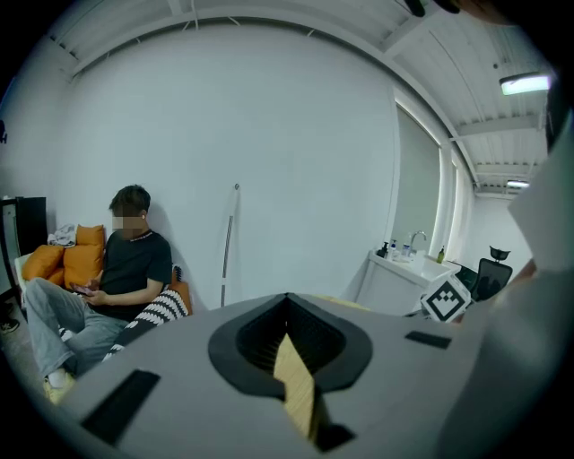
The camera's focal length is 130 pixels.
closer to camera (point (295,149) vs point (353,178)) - point (295,149)
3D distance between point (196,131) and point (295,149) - 586 mm
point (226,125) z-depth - 618 mm
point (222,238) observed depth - 727 mm
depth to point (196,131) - 587 mm
